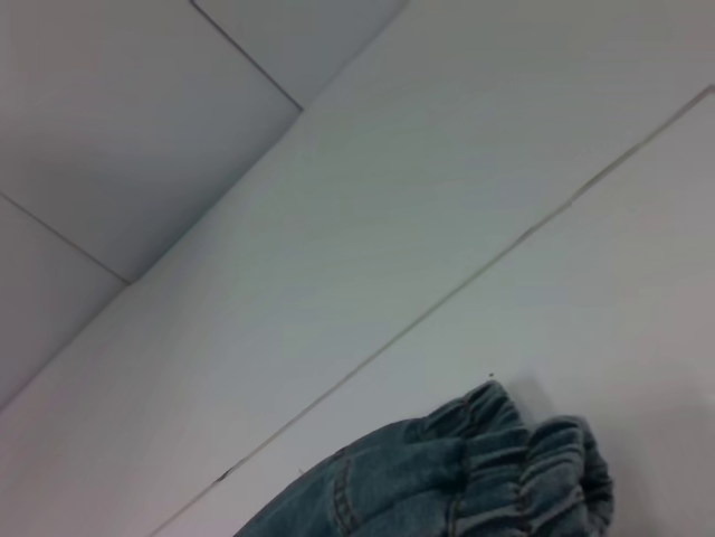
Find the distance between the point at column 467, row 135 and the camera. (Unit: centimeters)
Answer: 51.9
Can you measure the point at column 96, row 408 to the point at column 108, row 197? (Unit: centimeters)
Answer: 32.7
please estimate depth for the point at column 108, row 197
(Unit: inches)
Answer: 38.0
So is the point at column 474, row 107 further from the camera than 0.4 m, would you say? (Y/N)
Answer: Y
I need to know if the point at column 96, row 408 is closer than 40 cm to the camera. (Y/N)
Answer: N
